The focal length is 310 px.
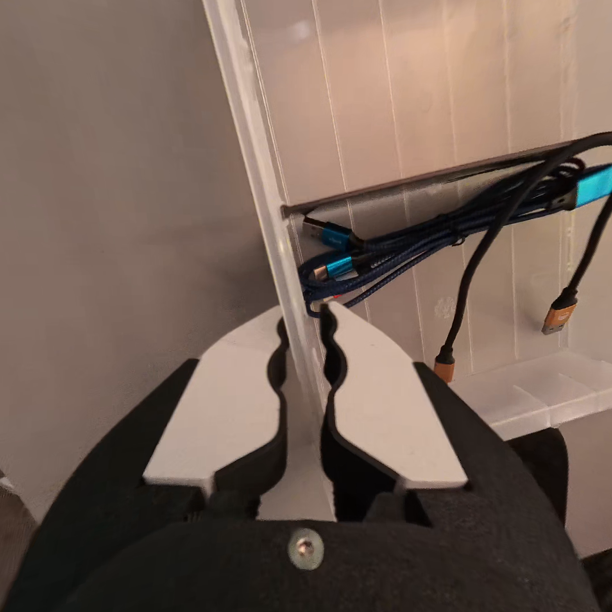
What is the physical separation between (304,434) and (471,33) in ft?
0.847

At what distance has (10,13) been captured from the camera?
0.154 m

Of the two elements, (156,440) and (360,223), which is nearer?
(156,440)

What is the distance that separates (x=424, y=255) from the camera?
7.06 inches

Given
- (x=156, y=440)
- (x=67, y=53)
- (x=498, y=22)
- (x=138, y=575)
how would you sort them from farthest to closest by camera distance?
1. (x=498, y=22)
2. (x=67, y=53)
3. (x=156, y=440)
4. (x=138, y=575)

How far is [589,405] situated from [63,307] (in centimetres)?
31.5

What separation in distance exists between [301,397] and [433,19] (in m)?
0.227

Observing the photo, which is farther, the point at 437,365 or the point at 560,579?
the point at 437,365

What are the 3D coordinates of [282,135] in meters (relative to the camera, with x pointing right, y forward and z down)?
(-0.013, 0.178, -0.092)

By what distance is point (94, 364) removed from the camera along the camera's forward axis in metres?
0.188

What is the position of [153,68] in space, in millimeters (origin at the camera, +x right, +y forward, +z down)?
(-75, 165, -116)

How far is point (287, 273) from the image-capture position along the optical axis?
4.20 inches

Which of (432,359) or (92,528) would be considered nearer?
(92,528)

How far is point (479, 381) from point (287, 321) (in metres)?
0.175

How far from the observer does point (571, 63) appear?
192 mm

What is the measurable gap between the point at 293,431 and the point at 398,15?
9.77 inches

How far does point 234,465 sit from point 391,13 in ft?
0.732

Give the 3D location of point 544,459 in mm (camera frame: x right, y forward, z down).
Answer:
(182, 230, 117)

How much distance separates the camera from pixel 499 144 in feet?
0.639

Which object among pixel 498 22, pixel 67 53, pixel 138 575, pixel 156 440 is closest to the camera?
pixel 138 575

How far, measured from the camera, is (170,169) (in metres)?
0.174

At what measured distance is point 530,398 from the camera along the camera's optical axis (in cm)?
19.1

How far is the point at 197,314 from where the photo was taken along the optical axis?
0.624 ft
